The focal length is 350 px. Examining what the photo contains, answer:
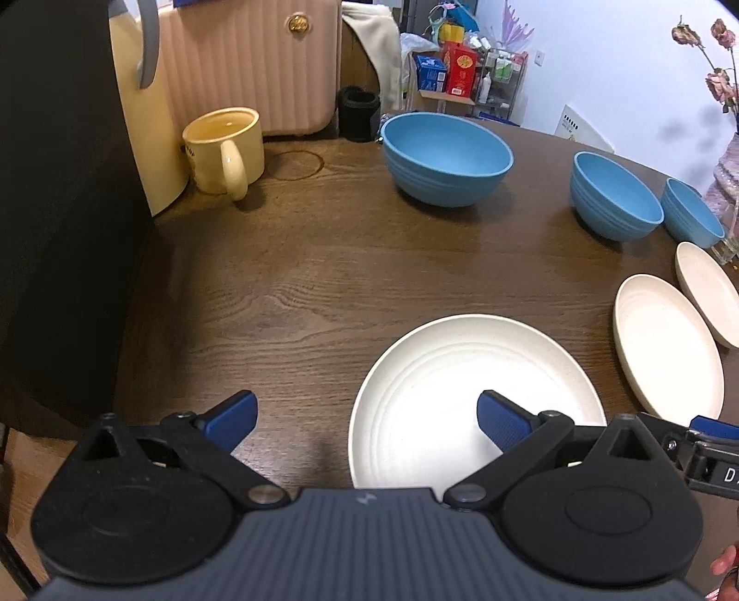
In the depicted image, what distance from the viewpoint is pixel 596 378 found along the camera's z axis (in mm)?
266

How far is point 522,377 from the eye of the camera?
9.98 inches

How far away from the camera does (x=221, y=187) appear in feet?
1.211

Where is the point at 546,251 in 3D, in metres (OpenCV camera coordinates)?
(0.204, -0.064, 0.357)

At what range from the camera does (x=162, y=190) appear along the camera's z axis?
33.7cm

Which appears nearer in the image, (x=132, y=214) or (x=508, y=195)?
(x=132, y=214)

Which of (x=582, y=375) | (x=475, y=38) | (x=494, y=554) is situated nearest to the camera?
(x=494, y=554)

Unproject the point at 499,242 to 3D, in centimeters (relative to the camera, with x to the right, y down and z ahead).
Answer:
(14.4, -7.1, 35.6)

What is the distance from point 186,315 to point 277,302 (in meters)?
0.086

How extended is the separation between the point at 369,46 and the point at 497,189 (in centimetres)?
41.2

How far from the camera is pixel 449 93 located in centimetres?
161.4

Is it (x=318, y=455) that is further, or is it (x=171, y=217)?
(x=171, y=217)

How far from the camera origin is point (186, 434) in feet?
0.261

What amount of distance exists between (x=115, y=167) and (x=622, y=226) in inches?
21.50

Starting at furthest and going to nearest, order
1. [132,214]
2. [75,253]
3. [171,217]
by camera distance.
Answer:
[171,217] > [132,214] > [75,253]

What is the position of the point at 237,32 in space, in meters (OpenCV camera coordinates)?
(-0.163, -0.341, 0.303)

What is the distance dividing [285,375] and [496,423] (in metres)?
0.175

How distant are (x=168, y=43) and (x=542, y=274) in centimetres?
54.5

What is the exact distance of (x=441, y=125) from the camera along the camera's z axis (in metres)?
0.390

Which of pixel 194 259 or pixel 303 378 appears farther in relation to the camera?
pixel 194 259

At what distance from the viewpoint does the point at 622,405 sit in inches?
9.80

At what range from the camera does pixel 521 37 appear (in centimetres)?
144.9

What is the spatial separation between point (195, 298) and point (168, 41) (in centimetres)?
35.2
